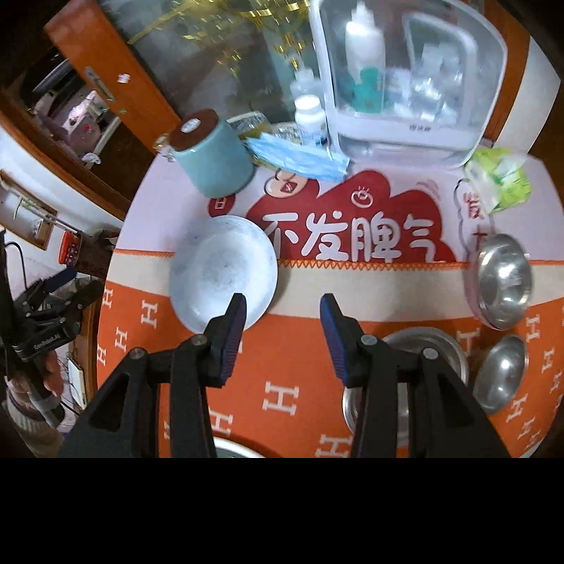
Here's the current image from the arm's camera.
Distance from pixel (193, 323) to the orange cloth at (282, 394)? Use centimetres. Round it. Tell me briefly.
Taking depth into account, the orange cloth at (282, 394) and pixel (193, 323) are 16 cm apart.
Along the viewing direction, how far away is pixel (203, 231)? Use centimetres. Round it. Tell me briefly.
In camera coordinates, pixel (203, 231) has a depth of 33 cm.
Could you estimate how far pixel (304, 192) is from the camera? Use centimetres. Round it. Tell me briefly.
Pixel (304, 192) lies at roughly 34 cm from the camera.
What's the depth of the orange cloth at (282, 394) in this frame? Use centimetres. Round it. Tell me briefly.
The distance between the lens and the orange cloth at (282, 394) is 23 cm.
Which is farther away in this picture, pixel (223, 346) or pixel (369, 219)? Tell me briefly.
For pixel (223, 346) versus pixel (369, 219), the deeper object is pixel (369, 219).
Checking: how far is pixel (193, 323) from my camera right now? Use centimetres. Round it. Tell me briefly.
Pixel (193, 323) sits 27 cm from the camera.
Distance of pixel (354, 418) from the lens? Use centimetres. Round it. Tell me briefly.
Pixel (354, 418) appears at a camera distance of 16 cm.
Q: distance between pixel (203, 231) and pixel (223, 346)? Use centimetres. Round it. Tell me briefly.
The 3D distance between pixel (203, 231) and pixel (223, 346) comes to 28 cm.
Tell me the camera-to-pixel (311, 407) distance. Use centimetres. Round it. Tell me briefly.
The depth of pixel (311, 407) is 22 cm.
